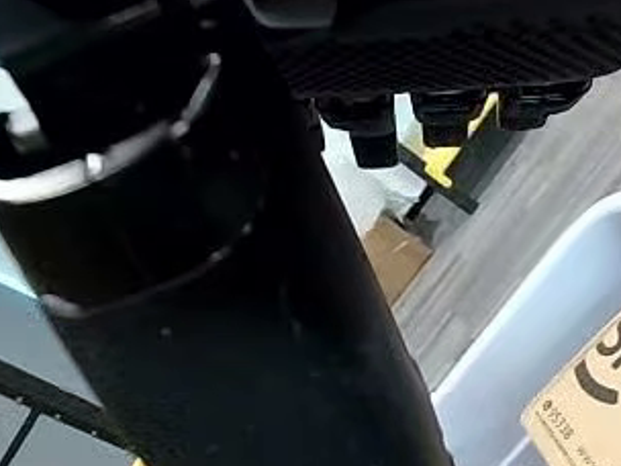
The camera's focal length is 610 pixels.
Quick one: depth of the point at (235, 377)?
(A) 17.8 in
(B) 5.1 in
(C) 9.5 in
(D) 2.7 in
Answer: D
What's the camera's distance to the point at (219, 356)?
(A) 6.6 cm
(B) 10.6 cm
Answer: A
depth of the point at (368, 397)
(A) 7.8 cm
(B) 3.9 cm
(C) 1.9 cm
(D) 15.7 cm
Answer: A
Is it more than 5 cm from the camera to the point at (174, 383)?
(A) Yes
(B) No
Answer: A
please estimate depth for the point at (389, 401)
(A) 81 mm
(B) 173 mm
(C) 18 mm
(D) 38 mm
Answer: A
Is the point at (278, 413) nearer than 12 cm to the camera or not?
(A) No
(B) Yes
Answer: B
